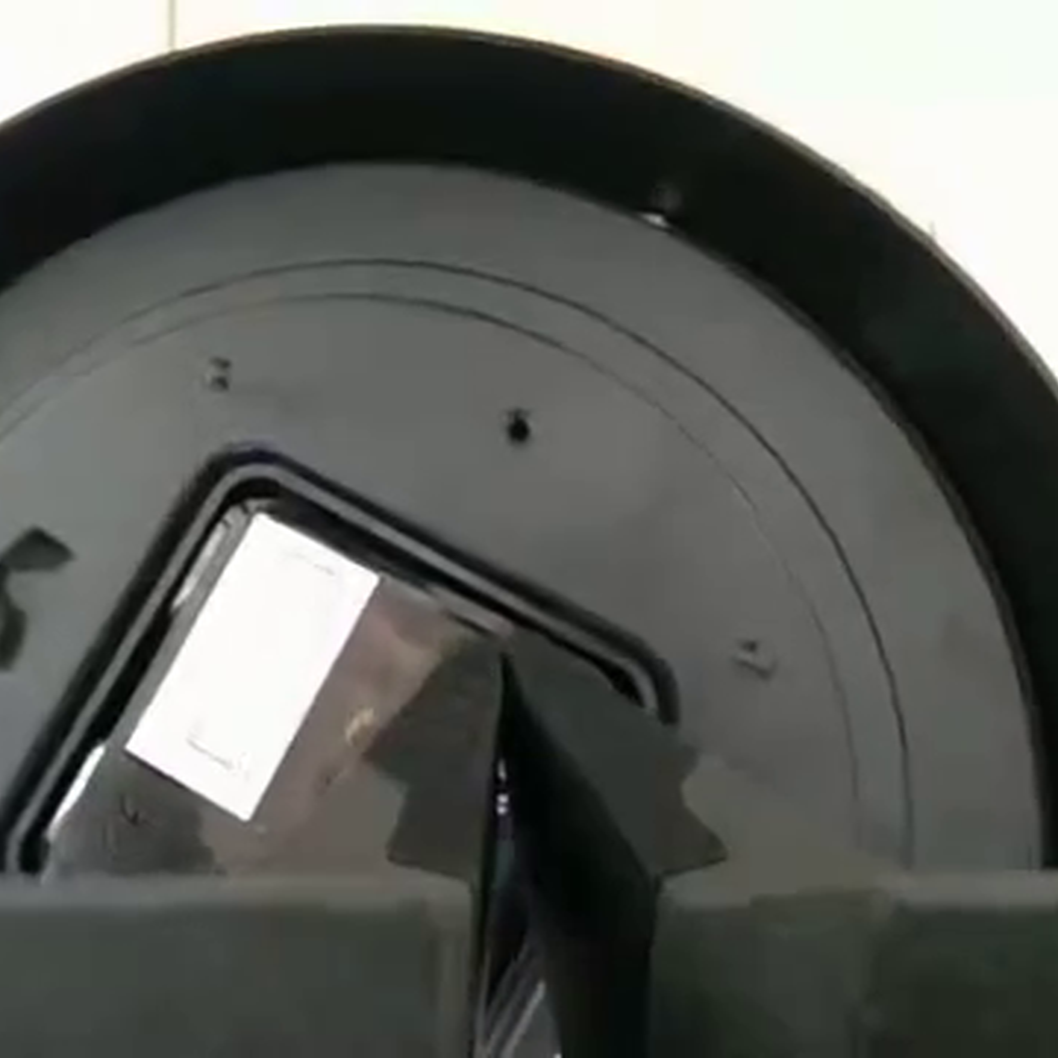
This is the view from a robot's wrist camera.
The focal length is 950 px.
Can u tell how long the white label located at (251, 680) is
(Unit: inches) around 1.4in
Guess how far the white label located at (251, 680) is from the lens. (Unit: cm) around 12.5cm
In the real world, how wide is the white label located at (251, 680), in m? around 0.020m
